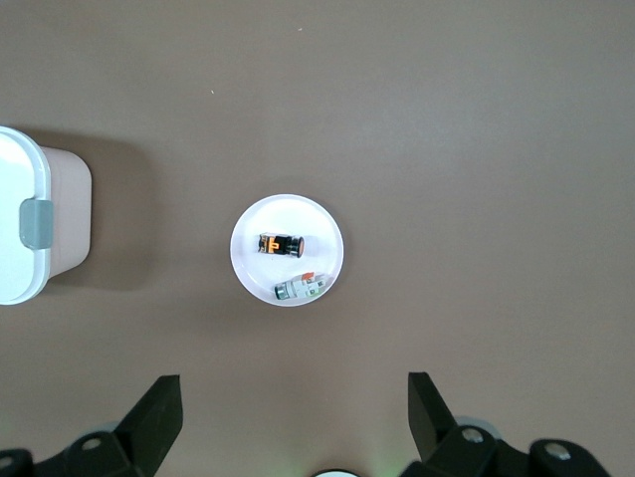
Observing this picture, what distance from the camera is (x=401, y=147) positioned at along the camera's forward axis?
61.1 cm

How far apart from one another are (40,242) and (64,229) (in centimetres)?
6.6

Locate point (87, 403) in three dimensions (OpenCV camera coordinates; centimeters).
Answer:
(-42.5, 30.5, 70.4)

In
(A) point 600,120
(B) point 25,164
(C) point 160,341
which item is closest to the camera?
(B) point 25,164

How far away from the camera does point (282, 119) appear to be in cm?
61.5

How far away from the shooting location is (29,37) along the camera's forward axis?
61.7cm

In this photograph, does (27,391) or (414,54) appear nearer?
(414,54)

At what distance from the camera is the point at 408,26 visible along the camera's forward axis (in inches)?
23.06

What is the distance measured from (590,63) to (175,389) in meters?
0.72

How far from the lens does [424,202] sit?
62.1 centimetres

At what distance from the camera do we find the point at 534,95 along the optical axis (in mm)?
589

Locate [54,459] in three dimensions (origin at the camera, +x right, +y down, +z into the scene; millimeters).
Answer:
(-73, 61, 106)

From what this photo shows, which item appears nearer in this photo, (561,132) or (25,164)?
(25,164)

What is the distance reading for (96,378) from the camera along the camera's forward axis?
2.283 ft

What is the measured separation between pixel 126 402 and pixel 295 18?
721 mm

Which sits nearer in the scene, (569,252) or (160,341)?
(569,252)

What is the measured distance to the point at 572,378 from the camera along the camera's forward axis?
2.125 ft

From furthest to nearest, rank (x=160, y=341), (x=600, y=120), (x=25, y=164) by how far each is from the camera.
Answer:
(x=160, y=341), (x=600, y=120), (x=25, y=164)

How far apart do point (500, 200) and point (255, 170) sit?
0.40 meters

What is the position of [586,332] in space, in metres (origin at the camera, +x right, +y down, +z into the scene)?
(0.451, 0.157, 0.635)

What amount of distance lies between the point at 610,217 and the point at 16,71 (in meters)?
0.99

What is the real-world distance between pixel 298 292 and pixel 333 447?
12.00 inches

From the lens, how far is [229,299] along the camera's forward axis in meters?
0.66
